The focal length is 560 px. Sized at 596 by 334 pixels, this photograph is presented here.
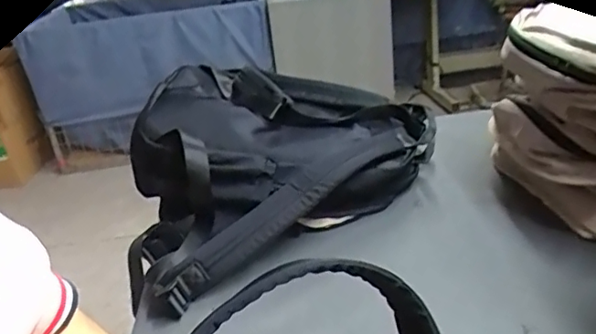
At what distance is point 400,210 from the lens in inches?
30.81

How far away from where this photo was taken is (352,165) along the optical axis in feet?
2.371

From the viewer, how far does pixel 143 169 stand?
2.586 ft

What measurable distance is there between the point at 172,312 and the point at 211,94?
1.459 feet

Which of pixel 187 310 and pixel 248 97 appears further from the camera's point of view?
pixel 248 97

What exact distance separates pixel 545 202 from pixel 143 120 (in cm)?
56.3

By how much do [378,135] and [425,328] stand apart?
0.515 metres

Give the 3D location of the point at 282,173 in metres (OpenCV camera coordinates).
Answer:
(-0.021, 0.009, 0.726)

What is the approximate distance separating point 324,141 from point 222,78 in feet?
0.992

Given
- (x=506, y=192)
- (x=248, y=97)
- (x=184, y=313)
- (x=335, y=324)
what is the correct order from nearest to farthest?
(x=335, y=324), (x=184, y=313), (x=506, y=192), (x=248, y=97)

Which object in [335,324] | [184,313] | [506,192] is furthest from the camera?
[506,192]

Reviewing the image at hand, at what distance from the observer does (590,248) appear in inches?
24.35

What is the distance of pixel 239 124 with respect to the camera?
0.840 m

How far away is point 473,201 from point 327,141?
0.226 metres

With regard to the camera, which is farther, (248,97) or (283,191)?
(248,97)

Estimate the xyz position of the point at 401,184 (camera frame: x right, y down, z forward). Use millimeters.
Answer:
(144, 25, 775)

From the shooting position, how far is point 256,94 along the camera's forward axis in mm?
961

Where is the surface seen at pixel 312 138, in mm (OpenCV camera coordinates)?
(20, -41, 797)

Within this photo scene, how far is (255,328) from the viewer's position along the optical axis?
0.526 meters

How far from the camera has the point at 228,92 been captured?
0.986 meters

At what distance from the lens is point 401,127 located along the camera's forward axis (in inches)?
34.72

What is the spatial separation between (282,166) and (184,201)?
5.28 inches

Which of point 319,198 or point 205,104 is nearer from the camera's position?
point 319,198
